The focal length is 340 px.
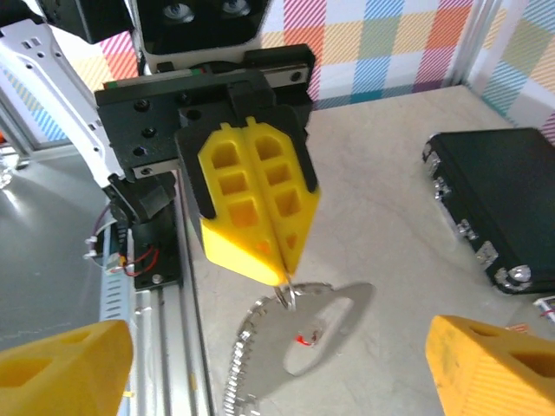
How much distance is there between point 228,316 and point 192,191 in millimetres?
373

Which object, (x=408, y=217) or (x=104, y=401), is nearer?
(x=104, y=401)

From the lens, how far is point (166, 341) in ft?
1.466

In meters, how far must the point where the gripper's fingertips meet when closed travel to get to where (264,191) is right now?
0.058

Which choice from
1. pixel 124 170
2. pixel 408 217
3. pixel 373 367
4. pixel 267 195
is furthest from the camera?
pixel 408 217

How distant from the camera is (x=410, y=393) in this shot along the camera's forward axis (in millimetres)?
400

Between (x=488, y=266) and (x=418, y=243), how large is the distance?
9.9cm

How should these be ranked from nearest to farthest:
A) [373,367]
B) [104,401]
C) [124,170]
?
[104,401] → [124,170] → [373,367]

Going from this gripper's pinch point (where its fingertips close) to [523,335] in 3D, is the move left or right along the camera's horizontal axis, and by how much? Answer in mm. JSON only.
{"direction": "right", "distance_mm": 55}

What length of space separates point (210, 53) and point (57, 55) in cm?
34.2

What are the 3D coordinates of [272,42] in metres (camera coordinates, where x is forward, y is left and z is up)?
(0.693, 0.002, 0.342)

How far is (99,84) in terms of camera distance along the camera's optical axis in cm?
65.9

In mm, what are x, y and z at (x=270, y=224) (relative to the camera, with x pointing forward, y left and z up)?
(131, 1, -6)

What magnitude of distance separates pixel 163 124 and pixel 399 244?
0.469 metres

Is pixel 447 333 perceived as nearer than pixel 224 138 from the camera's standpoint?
Yes

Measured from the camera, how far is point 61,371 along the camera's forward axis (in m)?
0.067

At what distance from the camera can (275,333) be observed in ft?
0.550

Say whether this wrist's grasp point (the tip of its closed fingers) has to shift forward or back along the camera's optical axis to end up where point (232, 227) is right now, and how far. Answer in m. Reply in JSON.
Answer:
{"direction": "forward", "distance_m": 0.034}

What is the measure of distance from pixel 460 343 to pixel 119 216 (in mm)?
453

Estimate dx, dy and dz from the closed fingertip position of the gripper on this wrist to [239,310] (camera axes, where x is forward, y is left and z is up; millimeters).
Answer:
(378, 48, -105)

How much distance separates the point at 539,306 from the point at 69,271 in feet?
2.208

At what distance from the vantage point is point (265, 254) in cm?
12.8

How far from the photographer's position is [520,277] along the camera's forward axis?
0.425 metres

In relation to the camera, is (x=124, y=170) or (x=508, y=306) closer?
(x=124, y=170)

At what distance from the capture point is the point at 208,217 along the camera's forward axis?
125mm

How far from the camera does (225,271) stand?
511 millimetres

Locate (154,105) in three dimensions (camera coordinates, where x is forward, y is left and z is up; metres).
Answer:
(0.138, 0.048, 0.042)
